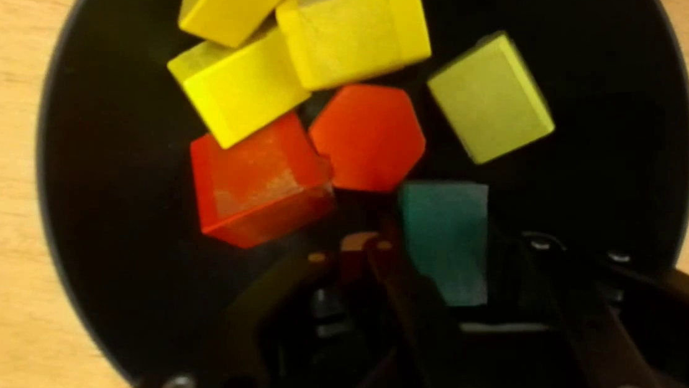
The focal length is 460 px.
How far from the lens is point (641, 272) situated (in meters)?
0.111

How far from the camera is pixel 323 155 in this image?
5.46 inches

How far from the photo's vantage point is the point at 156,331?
0.140 metres

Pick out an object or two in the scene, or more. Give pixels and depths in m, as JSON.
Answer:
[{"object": "scuffed red block", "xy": [251, 176], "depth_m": 0.139}, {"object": "teal-green block", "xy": [447, 226], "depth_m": 0.144}, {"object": "six-sided red block", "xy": [369, 138], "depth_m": 0.138}, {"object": "pale yellow block", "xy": [491, 98], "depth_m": 0.141}]

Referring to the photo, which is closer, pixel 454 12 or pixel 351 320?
pixel 351 320

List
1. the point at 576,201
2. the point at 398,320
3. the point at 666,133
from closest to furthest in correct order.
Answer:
the point at 398,320 → the point at 666,133 → the point at 576,201

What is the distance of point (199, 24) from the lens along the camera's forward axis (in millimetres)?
127

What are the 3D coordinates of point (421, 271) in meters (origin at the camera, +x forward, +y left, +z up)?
(0.142, -0.024, -0.024)

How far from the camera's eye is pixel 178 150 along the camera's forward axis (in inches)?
6.21

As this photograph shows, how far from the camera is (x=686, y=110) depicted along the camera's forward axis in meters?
0.124

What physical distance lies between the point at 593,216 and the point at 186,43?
144mm

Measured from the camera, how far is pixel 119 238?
13.8 centimetres

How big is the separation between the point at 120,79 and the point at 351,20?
0.217 feet

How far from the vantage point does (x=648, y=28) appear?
0.122m

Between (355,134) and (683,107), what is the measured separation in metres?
0.093

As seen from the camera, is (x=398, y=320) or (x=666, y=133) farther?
(x=666, y=133)

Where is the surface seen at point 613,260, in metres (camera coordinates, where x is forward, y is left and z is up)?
(0.117, -0.070, -0.017)

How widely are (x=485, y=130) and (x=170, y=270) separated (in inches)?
4.44
